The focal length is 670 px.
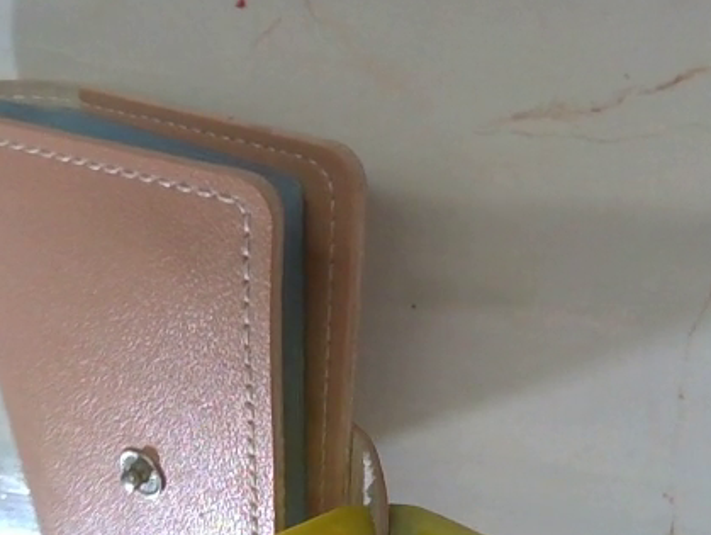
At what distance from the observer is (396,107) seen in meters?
0.106

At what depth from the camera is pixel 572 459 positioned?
5.04 inches

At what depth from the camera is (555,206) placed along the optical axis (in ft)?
0.355

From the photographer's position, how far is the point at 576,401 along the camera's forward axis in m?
0.122

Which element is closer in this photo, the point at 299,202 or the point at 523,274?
the point at 299,202

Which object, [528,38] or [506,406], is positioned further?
[506,406]

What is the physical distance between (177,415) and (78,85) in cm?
5.8

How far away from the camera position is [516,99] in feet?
0.336

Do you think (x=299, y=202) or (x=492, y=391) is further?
(x=492, y=391)

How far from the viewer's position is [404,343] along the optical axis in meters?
0.124

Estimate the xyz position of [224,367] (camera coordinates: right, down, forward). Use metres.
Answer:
(-0.018, 0.014, 0.091)

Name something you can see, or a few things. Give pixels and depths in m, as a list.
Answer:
- card holder [123,335]: 0.098 m

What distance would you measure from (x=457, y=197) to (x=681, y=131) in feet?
0.115

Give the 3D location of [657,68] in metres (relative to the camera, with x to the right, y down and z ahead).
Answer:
(0.044, -0.029, 0.097)

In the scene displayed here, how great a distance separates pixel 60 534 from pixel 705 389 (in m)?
0.125

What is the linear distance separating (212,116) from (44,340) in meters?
0.045

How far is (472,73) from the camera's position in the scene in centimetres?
10.2

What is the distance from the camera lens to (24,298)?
4.18 inches
